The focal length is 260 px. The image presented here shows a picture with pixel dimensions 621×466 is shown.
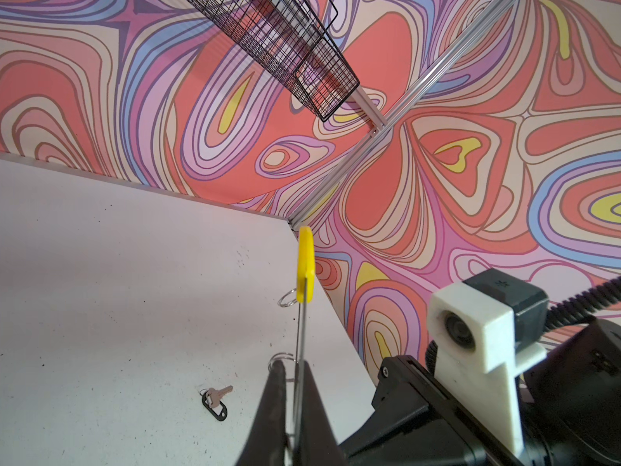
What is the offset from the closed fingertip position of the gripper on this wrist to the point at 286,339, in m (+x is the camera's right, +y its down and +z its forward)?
(-0.049, 0.183, 0.512)

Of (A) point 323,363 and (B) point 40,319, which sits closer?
(B) point 40,319

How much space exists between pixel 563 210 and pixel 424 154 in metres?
0.331

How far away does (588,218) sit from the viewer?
60.3 cm

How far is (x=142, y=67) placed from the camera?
0.434 meters

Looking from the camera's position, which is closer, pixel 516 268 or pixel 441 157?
pixel 516 268

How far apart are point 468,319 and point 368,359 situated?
2.593 ft

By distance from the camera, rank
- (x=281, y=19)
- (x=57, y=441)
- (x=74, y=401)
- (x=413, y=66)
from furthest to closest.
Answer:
(x=413, y=66) → (x=281, y=19) → (x=74, y=401) → (x=57, y=441)

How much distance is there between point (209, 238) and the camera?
0.623 m

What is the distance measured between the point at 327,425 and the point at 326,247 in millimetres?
897

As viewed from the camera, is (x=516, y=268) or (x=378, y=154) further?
(x=378, y=154)

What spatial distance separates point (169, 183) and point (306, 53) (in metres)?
0.430

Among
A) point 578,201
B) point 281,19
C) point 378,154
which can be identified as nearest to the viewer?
point 281,19

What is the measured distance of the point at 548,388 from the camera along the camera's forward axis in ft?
0.603

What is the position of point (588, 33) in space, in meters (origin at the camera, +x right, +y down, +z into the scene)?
(0.615, -0.414, 0.628)

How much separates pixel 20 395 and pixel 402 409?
389 millimetres

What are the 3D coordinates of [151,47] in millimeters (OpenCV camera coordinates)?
(-275, -298, 421)

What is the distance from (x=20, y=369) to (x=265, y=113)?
0.601m

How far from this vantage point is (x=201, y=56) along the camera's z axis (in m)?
0.472

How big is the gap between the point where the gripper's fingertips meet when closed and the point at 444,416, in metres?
0.119

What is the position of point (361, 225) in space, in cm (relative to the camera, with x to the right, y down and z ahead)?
(16.6, -2.4, 89.4)

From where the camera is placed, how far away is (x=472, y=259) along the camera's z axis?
0.711m

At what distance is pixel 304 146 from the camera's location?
2.591ft

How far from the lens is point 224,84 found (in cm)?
53.5

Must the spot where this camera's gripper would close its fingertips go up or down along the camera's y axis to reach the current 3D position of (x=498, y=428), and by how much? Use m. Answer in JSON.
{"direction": "down", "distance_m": 0.049}

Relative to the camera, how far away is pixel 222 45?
18.91 inches

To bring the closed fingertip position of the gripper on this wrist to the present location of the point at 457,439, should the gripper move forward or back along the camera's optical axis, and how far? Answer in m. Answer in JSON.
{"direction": "forward", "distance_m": 0.053}
